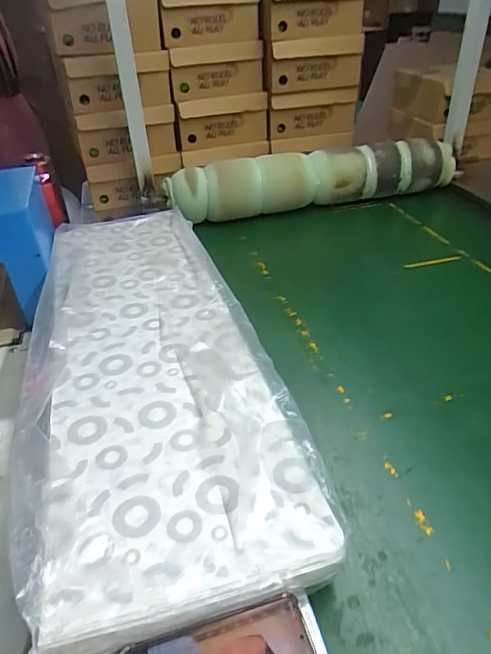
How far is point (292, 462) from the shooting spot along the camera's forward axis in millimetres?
559

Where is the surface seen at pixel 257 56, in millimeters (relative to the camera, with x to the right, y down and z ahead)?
(34, -758, 1353)

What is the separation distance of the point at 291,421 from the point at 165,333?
0.934 ft

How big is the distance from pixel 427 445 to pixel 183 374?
1.140 feet

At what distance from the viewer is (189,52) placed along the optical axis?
129.5 cm

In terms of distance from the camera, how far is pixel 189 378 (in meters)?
0.684

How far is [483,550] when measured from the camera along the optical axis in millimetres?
526

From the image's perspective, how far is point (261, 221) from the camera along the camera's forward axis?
1.295 meters

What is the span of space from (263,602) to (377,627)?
118 millimetres

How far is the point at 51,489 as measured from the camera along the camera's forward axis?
522mm

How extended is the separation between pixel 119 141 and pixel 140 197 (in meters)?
0.147

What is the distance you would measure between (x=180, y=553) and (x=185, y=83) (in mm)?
1199

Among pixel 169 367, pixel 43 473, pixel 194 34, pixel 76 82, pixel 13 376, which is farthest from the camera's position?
pixel 194 34

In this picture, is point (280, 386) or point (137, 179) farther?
point (137, 179)

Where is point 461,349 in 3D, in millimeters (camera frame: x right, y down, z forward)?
(366, 38, 820)

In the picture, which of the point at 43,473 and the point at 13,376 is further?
the point at 13,376

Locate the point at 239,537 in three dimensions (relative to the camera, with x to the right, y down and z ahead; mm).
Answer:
(-6, 209, 481)

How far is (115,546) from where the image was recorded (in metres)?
0.476

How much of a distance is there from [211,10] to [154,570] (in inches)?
55.48

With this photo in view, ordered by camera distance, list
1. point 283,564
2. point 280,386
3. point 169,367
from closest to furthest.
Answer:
point 283,564
point 280,386
point 169,367

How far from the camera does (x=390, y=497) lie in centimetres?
59.1

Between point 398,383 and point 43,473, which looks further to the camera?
point 398,383

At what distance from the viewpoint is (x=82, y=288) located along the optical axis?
0.898 metres
